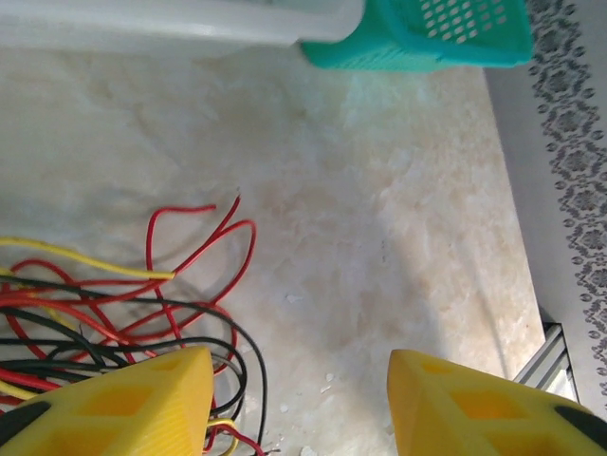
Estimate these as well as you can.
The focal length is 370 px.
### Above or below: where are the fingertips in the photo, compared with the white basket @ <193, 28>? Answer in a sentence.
The fingertips appear below the white basket @ <193, 28> in the photo.

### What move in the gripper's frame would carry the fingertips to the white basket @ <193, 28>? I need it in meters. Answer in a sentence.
Go 0.043m to the left, 0.080m up and 0.096m forward.

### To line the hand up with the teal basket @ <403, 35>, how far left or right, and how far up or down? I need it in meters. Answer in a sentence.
Shift it 0.065m to the right and 0.080m up.

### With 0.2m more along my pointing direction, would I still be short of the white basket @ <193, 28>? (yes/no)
No

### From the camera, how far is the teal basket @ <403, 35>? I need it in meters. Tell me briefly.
Roughly 0.233m from the viewpoint.

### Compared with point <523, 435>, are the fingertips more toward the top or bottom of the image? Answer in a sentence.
The fingertips are closer to the top edge than point <523, 435>.

